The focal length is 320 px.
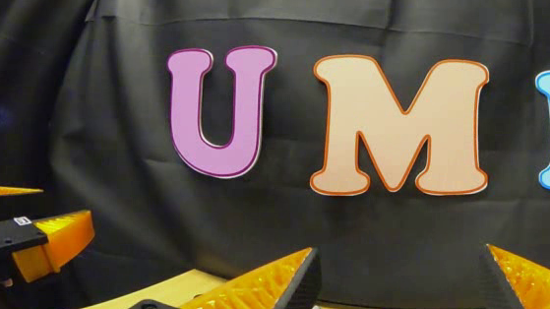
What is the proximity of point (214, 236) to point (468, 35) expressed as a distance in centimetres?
77.8

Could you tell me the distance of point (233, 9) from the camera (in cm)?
65.2

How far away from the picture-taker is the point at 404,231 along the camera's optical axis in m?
0.614

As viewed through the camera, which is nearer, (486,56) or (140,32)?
(486,56)

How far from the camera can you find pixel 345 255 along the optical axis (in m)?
0.662

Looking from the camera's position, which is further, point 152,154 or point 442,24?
point 152,154

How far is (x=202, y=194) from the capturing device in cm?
70.1

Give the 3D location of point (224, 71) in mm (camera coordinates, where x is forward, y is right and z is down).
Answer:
(669, -119, -196)

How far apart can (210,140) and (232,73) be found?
0.550ft

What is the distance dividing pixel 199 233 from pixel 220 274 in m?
0.142

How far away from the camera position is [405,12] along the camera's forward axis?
597 mm

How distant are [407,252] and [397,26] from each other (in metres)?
0.572

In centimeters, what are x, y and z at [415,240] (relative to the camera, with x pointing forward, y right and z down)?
(60.6, 28.3, 21.8)

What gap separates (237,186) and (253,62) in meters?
0.298

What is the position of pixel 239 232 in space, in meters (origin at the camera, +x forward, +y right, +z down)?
(0.706, -0.092, 0.198)

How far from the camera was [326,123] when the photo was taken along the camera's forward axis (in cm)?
64.7

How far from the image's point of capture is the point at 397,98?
60.3 cm

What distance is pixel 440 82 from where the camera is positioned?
1.878 ft

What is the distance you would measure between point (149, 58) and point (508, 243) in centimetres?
93.0

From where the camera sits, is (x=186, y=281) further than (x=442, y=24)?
Yes

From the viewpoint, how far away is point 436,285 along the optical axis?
0.585 metres
